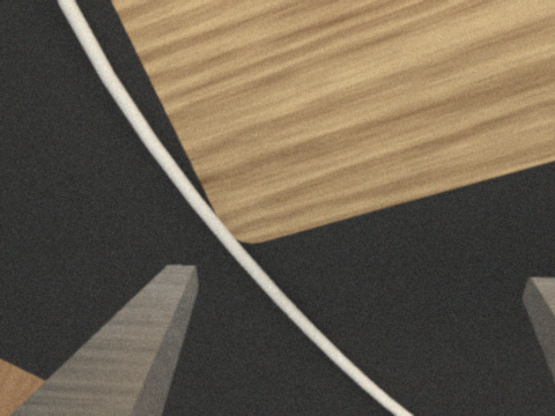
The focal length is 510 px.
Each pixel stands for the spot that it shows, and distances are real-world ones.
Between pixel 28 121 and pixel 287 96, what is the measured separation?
0.390 ft

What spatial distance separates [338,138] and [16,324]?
212mm

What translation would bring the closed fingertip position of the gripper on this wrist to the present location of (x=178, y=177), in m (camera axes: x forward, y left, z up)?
(0.101, 0.065, 0.033)

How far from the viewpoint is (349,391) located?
283mm

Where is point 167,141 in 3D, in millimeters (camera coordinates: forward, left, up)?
(229, 49, 30)

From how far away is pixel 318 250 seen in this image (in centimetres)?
24.4

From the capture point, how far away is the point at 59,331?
29.2 centimetres

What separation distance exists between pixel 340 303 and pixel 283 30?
13.5 centimetres

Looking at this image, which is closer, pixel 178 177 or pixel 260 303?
pixel 178 177

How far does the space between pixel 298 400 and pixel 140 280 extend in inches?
4.48

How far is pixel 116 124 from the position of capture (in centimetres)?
22.9

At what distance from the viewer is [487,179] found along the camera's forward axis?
216 millimetres

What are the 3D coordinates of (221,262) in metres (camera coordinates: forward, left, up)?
(0.255, 0.028, -0.027)

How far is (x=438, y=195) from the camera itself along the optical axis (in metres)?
0.223

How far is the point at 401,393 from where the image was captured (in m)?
0.279

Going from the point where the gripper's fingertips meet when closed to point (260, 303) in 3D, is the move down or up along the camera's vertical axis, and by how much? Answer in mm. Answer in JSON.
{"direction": "down", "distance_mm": 31}

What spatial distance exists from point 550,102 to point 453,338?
0.413ft

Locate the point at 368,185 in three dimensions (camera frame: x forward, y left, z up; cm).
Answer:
(22.5, -4.1, 1.0)

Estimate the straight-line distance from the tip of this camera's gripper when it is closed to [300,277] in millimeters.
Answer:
125

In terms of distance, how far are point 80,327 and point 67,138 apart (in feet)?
0.370

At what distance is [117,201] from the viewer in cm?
24.7

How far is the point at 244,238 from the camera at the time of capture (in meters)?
0.247
